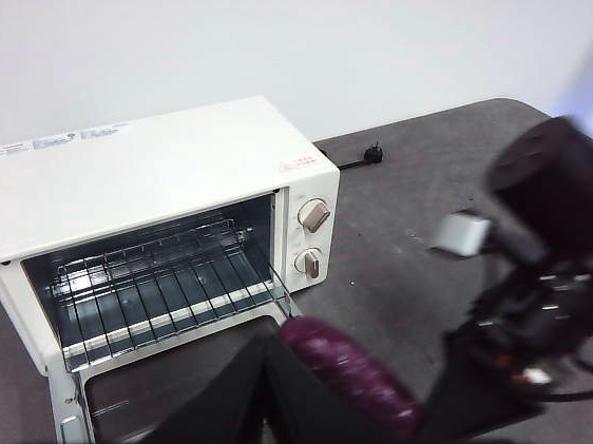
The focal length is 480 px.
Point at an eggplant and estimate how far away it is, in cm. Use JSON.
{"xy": [350, 374], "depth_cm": 23.4}
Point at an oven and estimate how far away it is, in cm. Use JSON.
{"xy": [129, 168], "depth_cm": 52.0}
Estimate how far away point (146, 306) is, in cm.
60.2
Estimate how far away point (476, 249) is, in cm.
33.2
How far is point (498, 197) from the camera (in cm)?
30.3
